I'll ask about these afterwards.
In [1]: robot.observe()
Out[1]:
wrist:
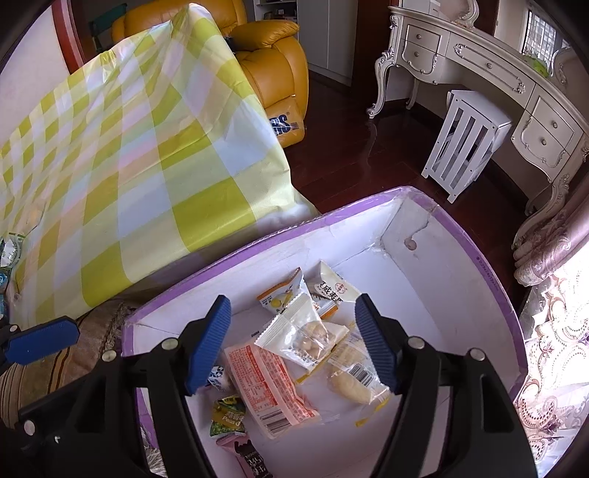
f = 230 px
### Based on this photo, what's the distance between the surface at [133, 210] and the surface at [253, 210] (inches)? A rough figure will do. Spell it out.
five inches

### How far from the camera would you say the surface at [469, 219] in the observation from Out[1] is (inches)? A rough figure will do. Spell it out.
thirty-four inches

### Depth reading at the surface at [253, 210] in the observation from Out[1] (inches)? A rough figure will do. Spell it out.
six inches

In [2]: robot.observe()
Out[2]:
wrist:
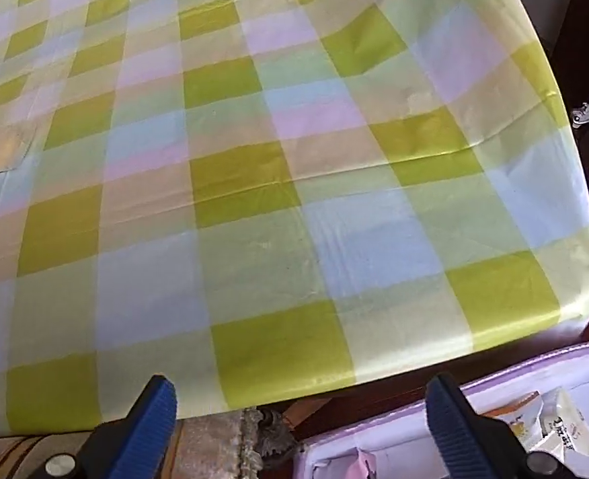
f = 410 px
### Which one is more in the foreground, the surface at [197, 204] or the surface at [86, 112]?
the surface at [197, 204]

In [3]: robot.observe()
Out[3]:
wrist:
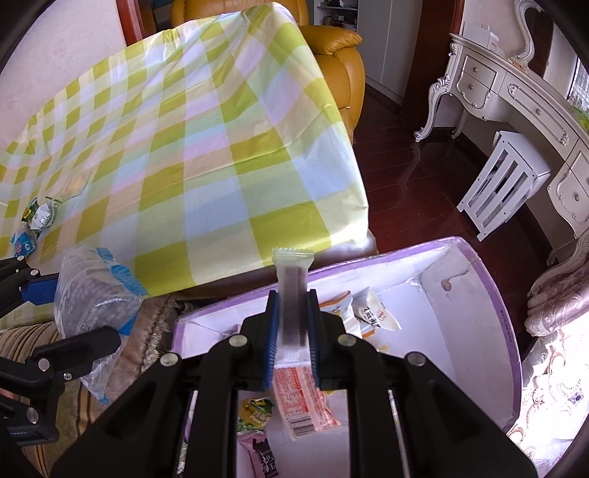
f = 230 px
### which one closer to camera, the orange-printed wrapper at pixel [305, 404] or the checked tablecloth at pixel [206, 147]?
the orange-printed wrapper

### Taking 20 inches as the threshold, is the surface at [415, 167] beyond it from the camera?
yes

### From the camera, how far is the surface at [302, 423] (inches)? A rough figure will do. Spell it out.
seven inches

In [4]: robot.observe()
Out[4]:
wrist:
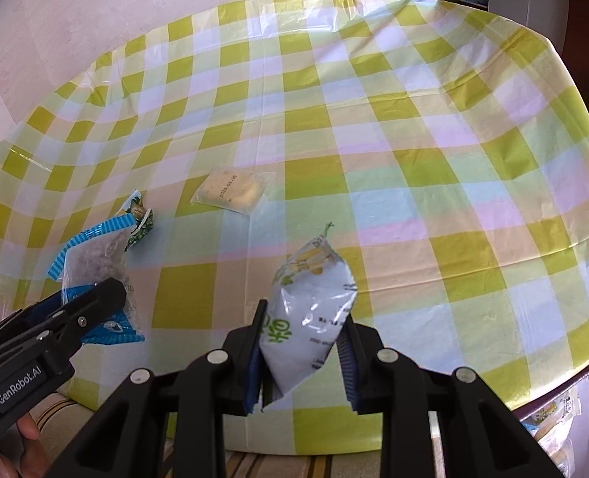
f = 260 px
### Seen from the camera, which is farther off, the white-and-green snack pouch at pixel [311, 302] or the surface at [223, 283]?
the surface at [223, 283]

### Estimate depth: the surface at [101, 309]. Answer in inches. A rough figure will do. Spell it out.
four inches

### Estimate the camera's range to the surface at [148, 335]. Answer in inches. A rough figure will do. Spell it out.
seven inches

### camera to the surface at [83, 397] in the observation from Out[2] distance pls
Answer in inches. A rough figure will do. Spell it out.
six inches

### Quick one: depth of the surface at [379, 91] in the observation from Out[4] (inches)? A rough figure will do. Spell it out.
twelve inches

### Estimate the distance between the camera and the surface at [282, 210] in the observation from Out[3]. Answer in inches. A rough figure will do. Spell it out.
seven inches

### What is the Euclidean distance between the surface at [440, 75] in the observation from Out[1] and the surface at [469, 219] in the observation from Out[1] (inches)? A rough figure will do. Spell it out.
twenty-nine inches

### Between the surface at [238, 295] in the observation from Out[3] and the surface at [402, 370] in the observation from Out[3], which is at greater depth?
the surface at [238, 295] in the observation from Out[3]

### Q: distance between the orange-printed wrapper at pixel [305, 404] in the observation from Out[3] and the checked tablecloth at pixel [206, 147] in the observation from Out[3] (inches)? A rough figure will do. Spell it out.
twelve inches

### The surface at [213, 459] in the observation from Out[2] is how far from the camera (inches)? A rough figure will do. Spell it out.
six inches

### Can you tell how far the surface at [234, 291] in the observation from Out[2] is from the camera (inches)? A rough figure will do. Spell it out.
seven inches

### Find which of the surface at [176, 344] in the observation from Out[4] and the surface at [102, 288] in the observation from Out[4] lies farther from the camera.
the surface at [176, 344] in the observation from Out[4]

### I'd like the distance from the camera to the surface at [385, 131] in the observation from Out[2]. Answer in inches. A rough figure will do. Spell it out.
ten inches

